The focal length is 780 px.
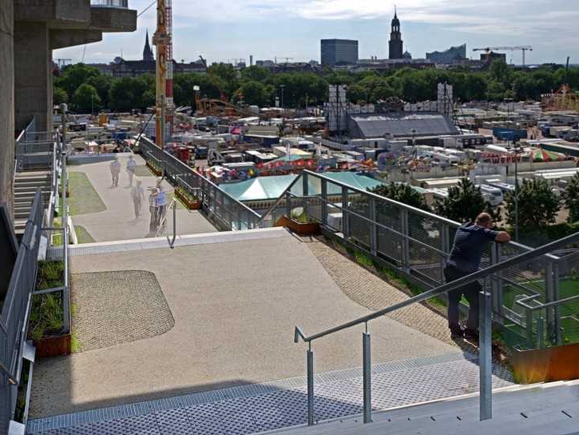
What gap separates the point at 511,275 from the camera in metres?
5.55

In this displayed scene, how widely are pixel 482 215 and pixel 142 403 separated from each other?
3.30 metres

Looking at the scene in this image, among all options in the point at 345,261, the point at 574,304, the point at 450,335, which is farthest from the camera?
the point at 345,261

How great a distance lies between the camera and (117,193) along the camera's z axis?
20.9m

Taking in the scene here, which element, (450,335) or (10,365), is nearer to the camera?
(10,365)

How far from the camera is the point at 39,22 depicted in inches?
840

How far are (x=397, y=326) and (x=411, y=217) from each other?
5.30ft

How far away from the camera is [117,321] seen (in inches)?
304

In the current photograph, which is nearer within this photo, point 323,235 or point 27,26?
point 323,235

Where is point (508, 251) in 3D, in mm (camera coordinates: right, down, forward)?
(1821, 282, 6448)

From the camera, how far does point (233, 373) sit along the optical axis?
6346 millimetres

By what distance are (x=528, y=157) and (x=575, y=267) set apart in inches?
2320

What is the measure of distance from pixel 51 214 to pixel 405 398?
29.5ft

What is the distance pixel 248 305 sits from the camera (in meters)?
8.17

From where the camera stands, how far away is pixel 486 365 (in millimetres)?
3607

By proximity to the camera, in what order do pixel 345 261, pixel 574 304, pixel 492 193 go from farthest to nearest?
pixel 492 193 > pixel 345 261 > pixel 574 304

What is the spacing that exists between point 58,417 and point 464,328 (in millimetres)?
2977

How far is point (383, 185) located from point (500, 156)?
25001 millimetres

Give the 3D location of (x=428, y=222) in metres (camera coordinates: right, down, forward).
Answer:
(1.44, 0.05, 8.02)

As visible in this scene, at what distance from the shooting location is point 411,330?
282 inches

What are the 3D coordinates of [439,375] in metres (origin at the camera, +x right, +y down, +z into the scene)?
(0.95, 1.00, 4.92)

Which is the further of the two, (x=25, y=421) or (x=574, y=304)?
(x=25, y=421)

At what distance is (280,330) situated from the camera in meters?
7.40
